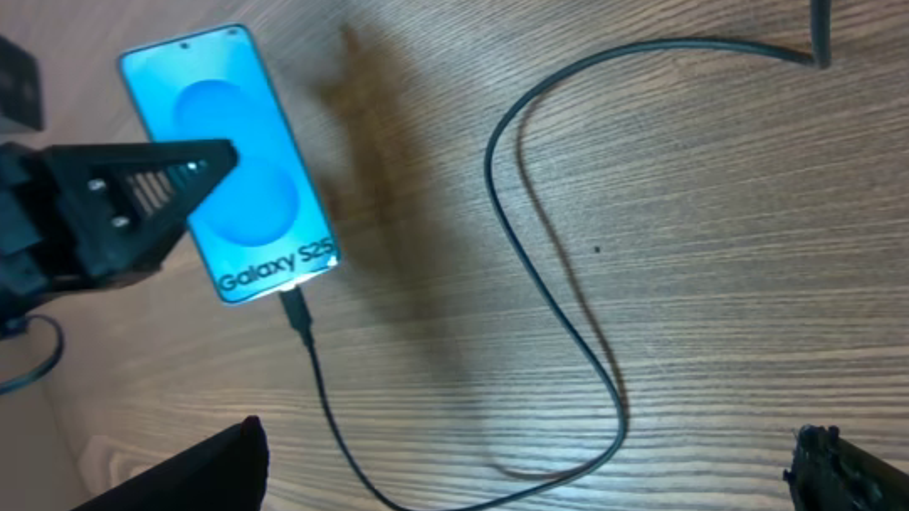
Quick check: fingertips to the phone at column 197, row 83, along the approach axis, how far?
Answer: 22.8 cm.
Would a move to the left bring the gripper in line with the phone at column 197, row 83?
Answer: Yes.
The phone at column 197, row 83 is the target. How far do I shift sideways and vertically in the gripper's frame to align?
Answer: Left: 18.0 cm / up: 3.3 cm.
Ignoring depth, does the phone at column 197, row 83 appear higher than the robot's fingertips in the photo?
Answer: Yes.
